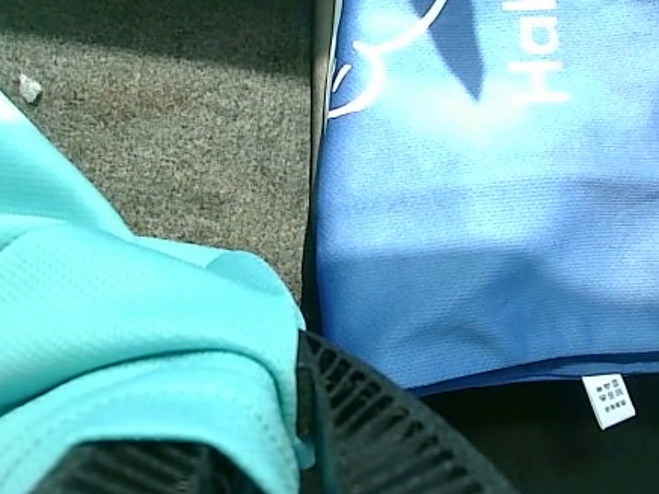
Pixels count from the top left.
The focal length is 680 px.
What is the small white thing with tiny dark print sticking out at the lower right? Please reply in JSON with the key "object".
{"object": "fabric tag"}
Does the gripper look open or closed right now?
Closed around some fabric
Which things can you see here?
There is a turquoise cloth, a folded blue fabric item with white printing, a small white tag, a grey-brown textured surface and black ribbed gripper fingers.
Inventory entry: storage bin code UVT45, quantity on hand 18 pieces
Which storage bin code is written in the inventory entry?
The storage bin code is UVT45.
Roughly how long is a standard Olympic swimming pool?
50 metres
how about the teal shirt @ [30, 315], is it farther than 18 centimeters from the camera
No.
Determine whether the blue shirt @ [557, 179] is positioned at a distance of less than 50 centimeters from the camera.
Yes.
